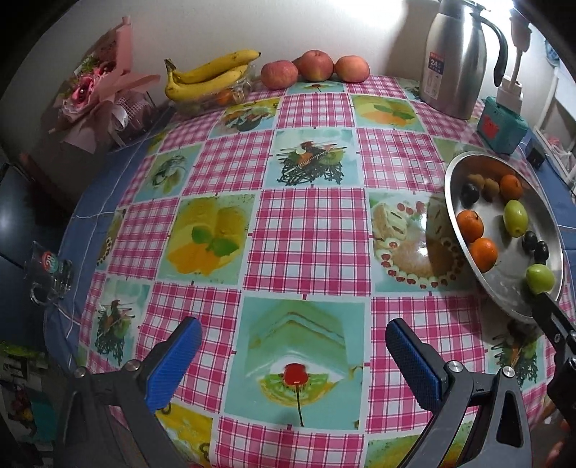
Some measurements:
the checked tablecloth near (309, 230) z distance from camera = 227 mm
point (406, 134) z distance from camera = 267 mm
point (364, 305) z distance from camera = 188 mm
